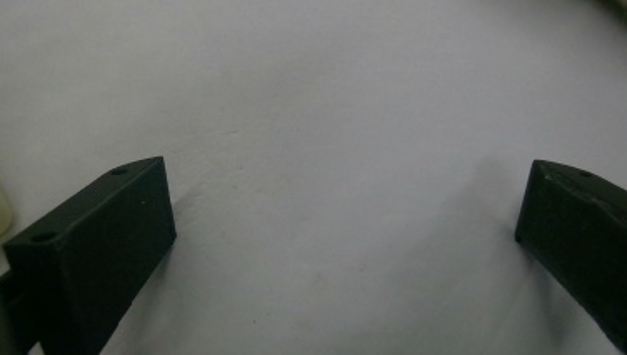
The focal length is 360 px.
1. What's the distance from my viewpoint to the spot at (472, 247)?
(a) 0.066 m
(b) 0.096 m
b
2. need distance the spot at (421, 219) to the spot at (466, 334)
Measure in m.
0.031 m
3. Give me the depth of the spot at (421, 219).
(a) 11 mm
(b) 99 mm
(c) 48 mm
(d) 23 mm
b
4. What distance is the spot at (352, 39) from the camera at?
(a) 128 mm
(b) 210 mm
a
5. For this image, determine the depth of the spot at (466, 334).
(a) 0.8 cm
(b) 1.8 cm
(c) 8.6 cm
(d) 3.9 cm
c
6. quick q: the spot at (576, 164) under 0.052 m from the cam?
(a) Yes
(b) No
b
